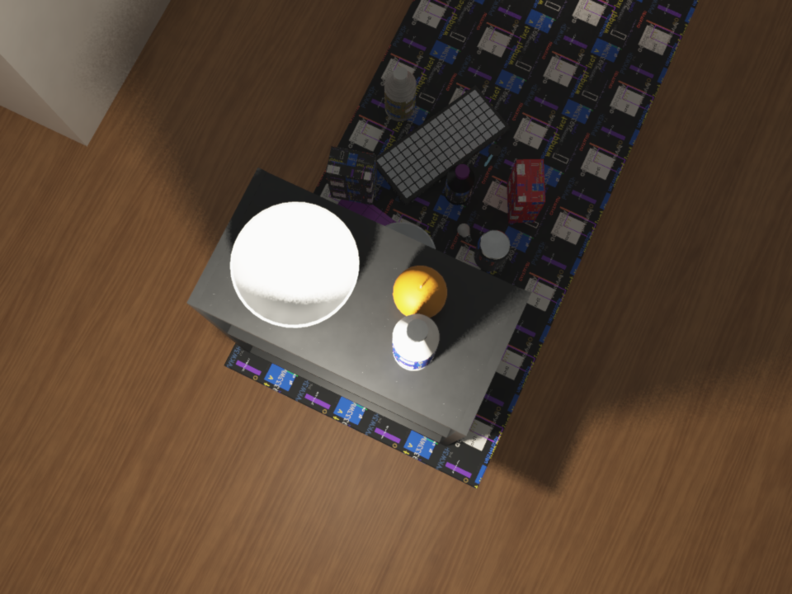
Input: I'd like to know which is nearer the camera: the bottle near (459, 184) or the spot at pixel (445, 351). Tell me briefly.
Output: The spot at pixel (445, 351), I think.
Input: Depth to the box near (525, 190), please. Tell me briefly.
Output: I'd say 1.91 m.
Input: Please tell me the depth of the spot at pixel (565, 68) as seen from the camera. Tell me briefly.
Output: It's 2.14 m away.
